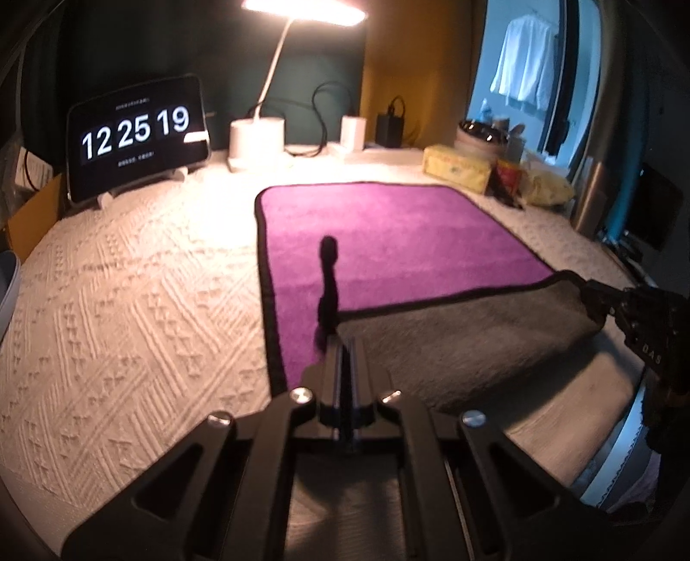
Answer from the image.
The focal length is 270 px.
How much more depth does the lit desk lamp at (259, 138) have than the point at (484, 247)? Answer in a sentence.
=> Along the optical axis, the lit desk lamp at (259, 138) is offset behind the point at (484, 247) by 11.4 centimeters.
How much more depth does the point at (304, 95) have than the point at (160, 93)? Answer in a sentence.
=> Along the optical axis, the point at (304, 95) is offset behind the point at (160, 93) by 11.9 centimeters.
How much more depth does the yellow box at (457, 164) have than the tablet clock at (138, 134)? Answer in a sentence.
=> Along the optical axis, the yellow box at (457, 164) is offset behind the tablet clock at (138, 134) by 12.1 centimeters.
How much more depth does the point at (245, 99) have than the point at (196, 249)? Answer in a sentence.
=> Along the optical axis, the point at (245, 99) is offset behind the point at (196, 249) by 16.4 centimeters.
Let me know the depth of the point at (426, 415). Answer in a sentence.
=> The picture puts the point at (426, 415) at a depth of 7.0 centimeters.
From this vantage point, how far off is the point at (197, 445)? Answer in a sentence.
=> The point at (197, 445) sits 5.3 centimeters from the camera.
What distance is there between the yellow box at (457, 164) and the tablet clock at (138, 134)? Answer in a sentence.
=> In the real scene, the yellow box at (457, 164) and the tablet clock at (138, 134) are separated by 52.7 centimeters, point to point.
